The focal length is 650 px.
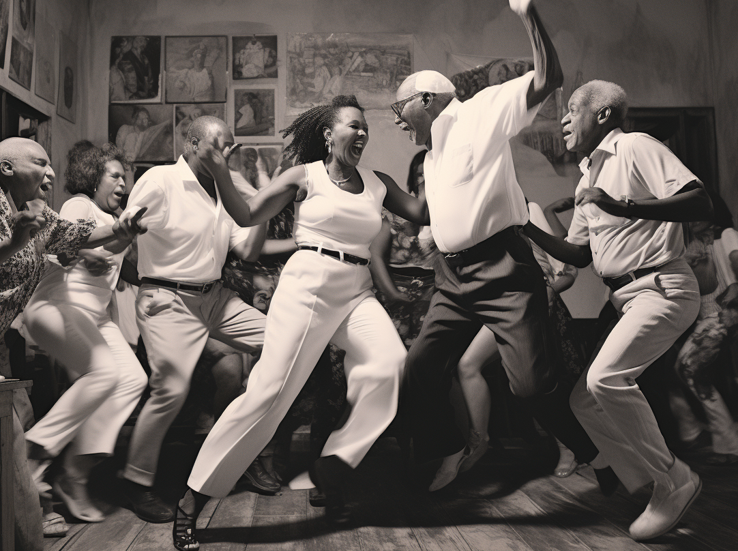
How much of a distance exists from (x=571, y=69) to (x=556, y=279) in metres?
2.26

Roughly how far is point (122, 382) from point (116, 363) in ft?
0.30

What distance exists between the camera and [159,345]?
2961 millimetres

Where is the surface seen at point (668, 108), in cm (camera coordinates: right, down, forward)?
(257, -144, 558)

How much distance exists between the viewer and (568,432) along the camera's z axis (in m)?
2.69

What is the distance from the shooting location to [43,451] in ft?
8.94

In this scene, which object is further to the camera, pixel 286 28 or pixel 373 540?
pixel 286 28

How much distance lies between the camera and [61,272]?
3015 mm

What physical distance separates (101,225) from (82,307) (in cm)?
44

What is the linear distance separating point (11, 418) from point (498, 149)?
207 centimetres

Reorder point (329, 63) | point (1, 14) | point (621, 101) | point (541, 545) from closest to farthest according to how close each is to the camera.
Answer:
point (541, 545)
point (621, 101)
point (1, 14)
point (329, 63)

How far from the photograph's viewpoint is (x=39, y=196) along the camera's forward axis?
2.87 meters

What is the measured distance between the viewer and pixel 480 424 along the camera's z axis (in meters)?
3.41

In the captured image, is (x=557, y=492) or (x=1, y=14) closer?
(x=557, y=492)

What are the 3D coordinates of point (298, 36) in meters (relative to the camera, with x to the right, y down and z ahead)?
(-0.58, -1.98, 5.37)

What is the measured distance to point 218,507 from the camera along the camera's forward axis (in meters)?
2.96

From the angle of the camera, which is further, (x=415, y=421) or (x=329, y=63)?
(x=329, y=63)

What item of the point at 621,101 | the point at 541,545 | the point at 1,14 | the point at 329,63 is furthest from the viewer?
the point at 329,63

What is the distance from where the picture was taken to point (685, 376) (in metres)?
4.18

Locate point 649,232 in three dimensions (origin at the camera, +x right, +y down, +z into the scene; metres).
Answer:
(1.14, -0.17, 2.65)

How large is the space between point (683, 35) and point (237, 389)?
4.84 metres

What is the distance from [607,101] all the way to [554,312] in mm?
1442

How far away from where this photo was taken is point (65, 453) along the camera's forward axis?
113 inches
